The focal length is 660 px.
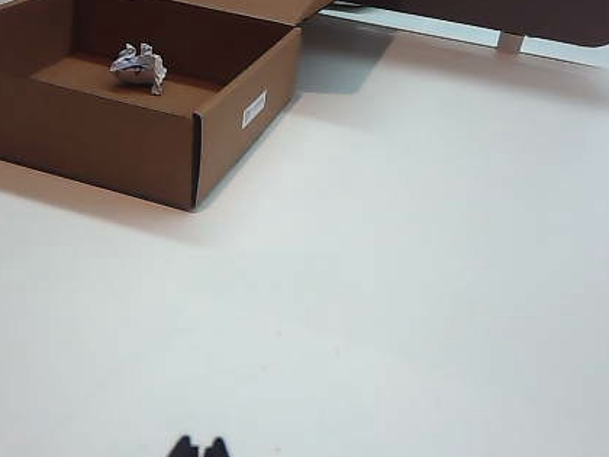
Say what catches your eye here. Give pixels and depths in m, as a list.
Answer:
- paper box [57, 125]: 0.379 m

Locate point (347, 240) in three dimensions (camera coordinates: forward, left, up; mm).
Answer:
(382, -25, -7)

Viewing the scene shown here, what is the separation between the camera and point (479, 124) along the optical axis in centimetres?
53.4

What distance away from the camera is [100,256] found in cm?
34.4

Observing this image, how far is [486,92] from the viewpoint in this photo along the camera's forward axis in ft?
1.940

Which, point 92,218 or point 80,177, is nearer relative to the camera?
point 92,218

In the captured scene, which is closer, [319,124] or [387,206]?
[387,206]

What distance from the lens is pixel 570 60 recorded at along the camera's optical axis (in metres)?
0.687

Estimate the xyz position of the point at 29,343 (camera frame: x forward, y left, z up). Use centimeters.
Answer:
(28.8, 12.2, -5.1)

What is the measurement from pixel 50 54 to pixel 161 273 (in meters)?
0.288

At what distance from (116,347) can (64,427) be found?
1.79 inches

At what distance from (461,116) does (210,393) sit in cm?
35.3

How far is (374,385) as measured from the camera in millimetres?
294

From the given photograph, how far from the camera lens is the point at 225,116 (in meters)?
0.386

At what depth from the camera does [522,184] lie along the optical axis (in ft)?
1.508

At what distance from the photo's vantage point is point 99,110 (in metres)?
0.364

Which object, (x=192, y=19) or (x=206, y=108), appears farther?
(x=192, y=19)

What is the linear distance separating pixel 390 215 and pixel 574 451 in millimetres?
173
